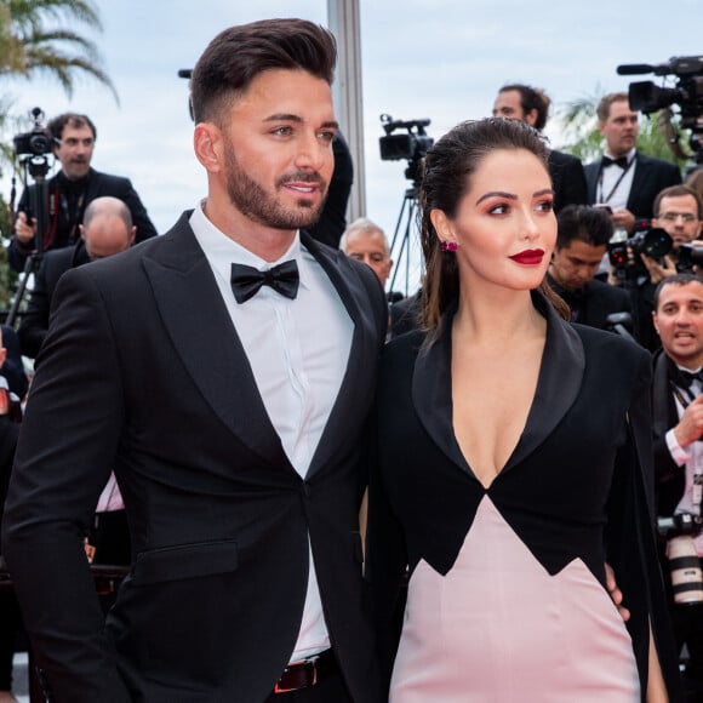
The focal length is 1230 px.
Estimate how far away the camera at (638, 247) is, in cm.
507.2
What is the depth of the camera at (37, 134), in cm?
598.8
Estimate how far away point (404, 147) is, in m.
5.453
